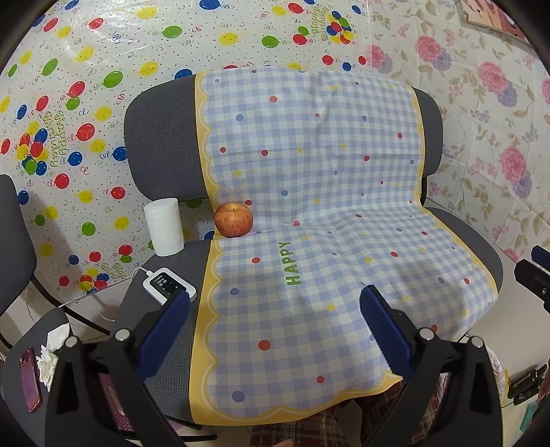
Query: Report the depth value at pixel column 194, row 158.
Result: about 386 millimetres
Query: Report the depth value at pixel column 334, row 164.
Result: about 448 millimetres
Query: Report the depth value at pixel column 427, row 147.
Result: about 451 millimetres
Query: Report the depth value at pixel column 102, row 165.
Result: about 385 millimetres
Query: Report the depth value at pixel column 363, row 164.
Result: about 460 millimetres
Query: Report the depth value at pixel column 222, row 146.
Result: about 385 millimetres
